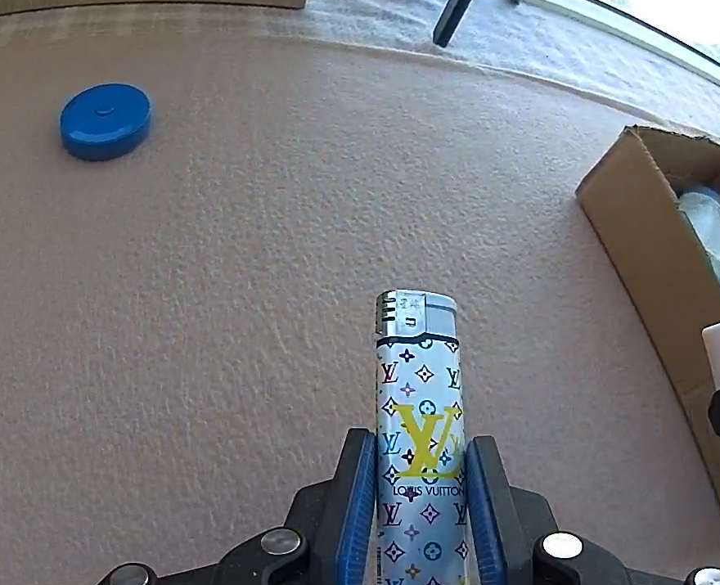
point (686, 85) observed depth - 55.2 cm.
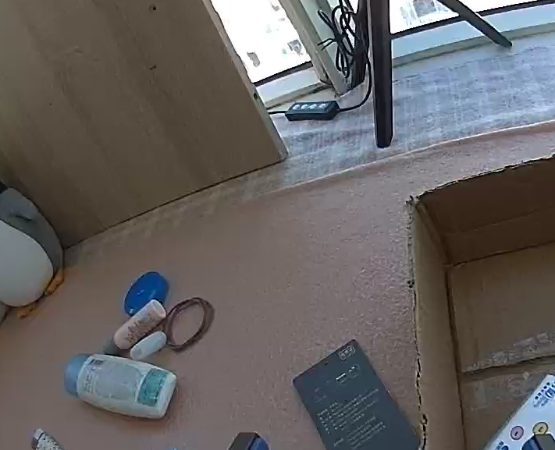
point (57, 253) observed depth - 63.0 cm.
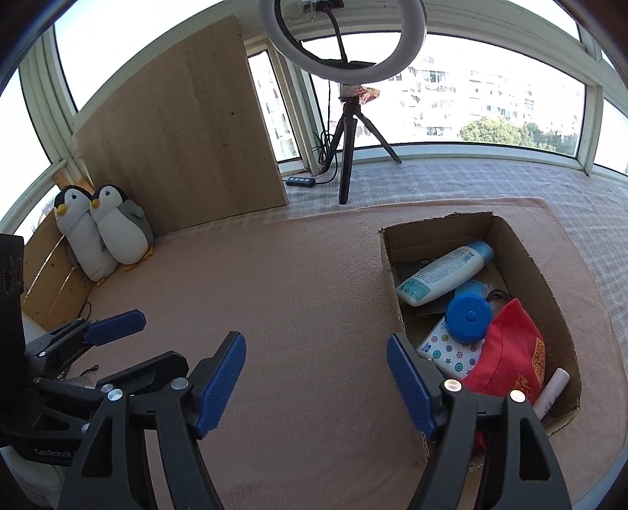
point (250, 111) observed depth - 34.7 cm.
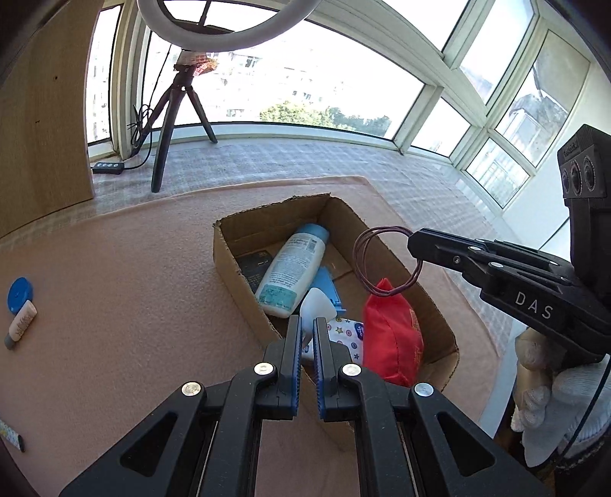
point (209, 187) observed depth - 33.1 cm.
